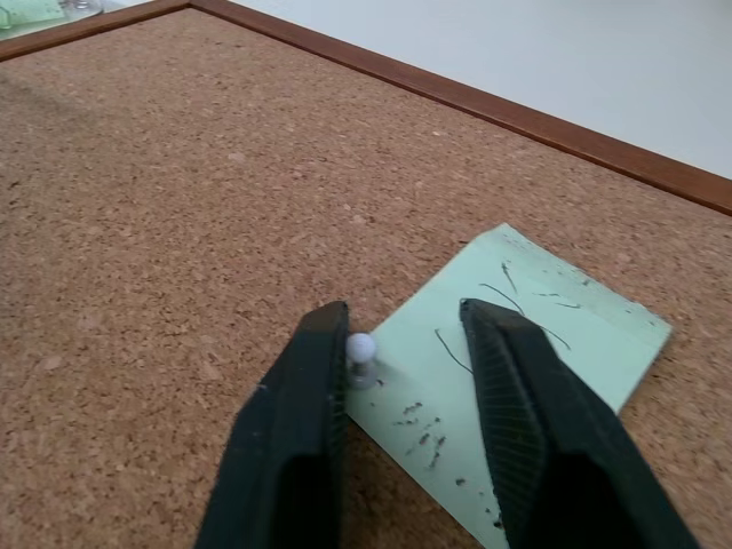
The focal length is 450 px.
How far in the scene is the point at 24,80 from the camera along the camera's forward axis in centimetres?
19.1

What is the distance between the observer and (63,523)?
7.8cm

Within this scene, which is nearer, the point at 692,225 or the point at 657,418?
the point at 657,418

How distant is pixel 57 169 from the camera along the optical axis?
0.486 ft

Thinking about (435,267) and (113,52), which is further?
(113,52)

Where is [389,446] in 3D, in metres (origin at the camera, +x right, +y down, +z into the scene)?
(0.006, 0.034, 0.088)

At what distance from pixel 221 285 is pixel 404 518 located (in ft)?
0.230

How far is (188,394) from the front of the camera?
0.312 feet

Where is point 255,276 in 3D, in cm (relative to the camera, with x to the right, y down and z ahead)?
(-2.8, 0.0, 11.8)

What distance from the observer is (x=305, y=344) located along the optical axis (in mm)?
78

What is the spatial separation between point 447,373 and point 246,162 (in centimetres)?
10.0

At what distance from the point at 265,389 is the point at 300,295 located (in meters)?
0.047

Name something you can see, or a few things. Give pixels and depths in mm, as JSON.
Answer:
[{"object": "green note", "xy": [572, 311], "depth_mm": 110}, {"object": "white pushpin", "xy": [359, 345], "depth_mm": 90}]

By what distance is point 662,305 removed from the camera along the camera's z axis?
0.114m

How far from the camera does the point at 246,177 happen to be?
14.7 centimetres

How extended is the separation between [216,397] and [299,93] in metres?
0.140

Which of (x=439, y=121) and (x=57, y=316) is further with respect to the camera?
(x=439, y=121)

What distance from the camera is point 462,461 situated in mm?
86
